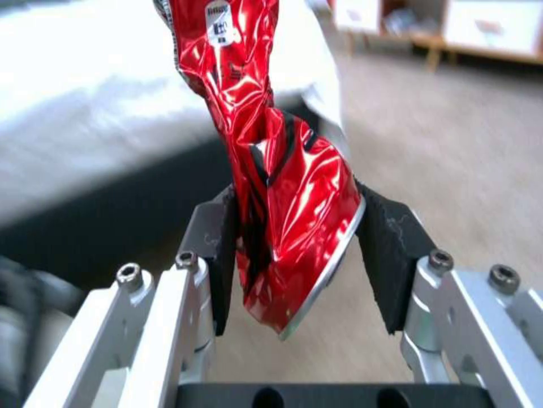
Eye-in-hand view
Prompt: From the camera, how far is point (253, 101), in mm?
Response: approximately 107 millimetres

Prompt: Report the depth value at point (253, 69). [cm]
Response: approximately 10.9 centimetres

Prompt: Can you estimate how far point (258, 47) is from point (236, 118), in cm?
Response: approximately 2.5 centimetres

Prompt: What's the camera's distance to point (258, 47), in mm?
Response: approximately 111 millimetres

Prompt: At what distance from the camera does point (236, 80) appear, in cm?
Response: approximately 10.7 centimetres

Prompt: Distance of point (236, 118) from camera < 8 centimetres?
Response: no

